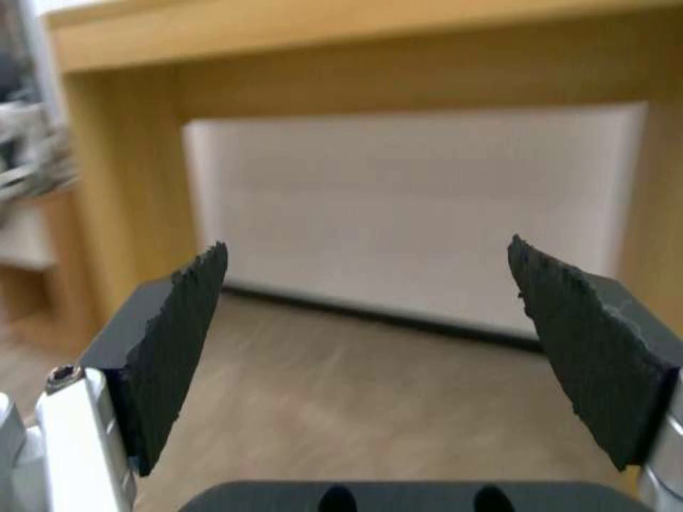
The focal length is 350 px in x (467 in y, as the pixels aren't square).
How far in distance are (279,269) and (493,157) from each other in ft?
2.767

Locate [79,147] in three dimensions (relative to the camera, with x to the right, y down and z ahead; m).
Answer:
(-0.707, -0.222, 0.921)

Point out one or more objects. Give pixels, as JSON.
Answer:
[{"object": "table", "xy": [341, 43]}]

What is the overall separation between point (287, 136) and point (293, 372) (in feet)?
2.053

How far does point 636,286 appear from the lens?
723mm

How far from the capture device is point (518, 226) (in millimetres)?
1038

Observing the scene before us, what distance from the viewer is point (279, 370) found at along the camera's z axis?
3.626 feet

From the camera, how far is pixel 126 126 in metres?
1.037

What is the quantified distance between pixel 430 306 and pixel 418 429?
391 millimetres

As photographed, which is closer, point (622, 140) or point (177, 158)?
point (622, 140)

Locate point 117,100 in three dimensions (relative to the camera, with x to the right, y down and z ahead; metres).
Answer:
(-0.661, -0.345, 1.005)

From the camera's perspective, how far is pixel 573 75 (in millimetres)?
809

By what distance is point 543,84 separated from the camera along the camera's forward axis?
33.00 inches

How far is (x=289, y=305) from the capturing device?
1.439m

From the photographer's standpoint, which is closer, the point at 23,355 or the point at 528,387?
the point at 528,387

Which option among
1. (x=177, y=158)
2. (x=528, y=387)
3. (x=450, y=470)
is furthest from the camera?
(x=177, y=158)

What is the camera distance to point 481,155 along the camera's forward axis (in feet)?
3.397

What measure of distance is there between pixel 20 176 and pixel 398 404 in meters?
1.205
